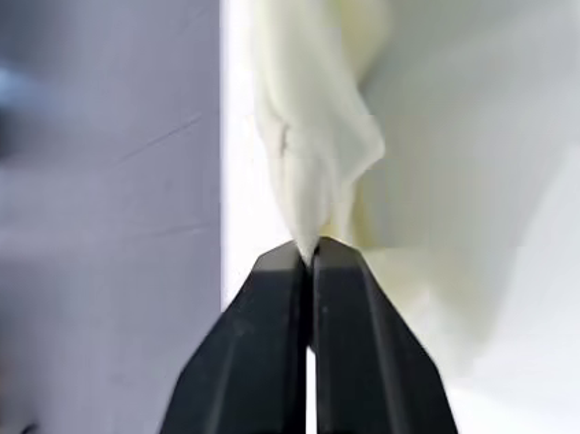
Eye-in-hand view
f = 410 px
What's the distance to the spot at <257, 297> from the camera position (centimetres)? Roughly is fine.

About 7 cm from the camera.

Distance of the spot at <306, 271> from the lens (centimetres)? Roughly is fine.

About 8 cm from the camera.

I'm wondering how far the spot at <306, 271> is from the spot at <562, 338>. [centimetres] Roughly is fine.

20 cm

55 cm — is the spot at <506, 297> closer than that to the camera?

Yes.

